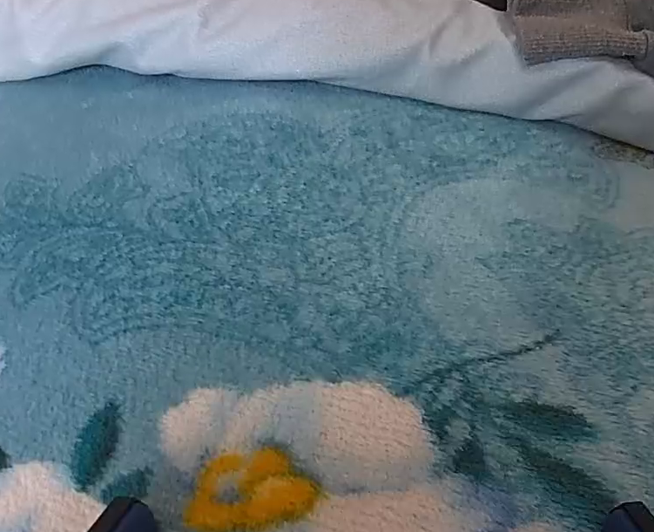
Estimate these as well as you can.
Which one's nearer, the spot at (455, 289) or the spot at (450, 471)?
Out of the spot at (455, 289) and the spot at (450, 471), closest to the camera is the spot at (450, 471).

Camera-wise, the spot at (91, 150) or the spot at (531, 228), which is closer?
When the spot at (91, 150) and the spot at (531, 228) are compared by distance to the camera, the closer is the spot at (531, 228).

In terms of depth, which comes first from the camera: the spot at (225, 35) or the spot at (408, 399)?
The spot at (225, 35) and the spot at (408, 399) differ in depth, and the closer of them is the spot at (408, 399).

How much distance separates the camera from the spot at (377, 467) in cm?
From where the picture was taken, the spot at (377, 467) is about 10.9 centimeters away.

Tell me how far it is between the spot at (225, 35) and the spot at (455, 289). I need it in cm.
In the real scene, the spot at (225, 35) and the spot at (455, 289) are separated by 16.6 centimeters, point to point.

